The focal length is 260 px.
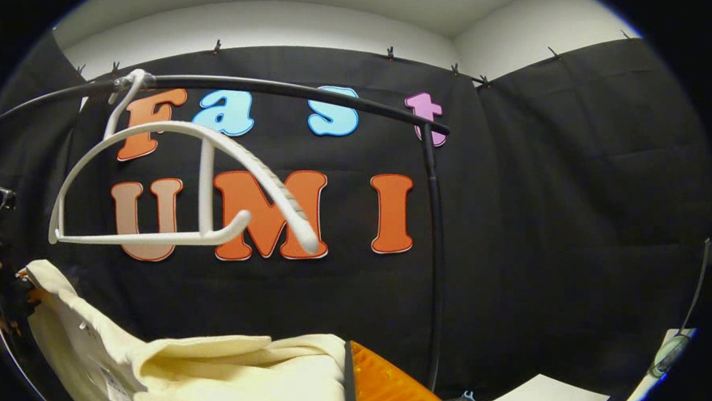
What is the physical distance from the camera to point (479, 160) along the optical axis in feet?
3.556

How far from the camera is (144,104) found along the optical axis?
697 mm

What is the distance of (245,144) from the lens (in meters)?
0.808

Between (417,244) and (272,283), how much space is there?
1.734 ft

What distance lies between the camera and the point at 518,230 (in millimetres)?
978

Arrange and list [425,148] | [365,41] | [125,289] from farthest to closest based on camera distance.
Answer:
[365,41]
[125,289]
[425,148]

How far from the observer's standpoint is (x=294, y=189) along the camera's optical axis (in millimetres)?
831

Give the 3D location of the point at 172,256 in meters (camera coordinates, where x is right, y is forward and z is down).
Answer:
(-0.598, 0.660, 0.195)

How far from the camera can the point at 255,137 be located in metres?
0.822

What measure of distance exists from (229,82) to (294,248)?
63.6 centimetres

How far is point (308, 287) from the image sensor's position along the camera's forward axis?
0.759 meters

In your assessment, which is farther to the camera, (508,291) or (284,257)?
(508,291)

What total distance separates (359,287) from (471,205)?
0.612 meters

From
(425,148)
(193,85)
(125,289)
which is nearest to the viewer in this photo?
(193,85)

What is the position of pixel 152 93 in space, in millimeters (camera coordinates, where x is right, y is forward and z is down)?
(-816, 717, -543)

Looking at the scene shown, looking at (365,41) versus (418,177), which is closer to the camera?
(418,177)

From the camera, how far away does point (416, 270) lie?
873 millimetres

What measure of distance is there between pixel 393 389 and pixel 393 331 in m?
0.847

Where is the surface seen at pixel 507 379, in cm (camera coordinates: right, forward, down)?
(75.7, 76.1, 91.8)

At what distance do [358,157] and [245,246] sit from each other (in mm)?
520

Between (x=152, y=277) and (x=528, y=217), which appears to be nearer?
(x=152, y=277)

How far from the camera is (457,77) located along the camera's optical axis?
46.03 inches

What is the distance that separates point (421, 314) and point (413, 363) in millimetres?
234
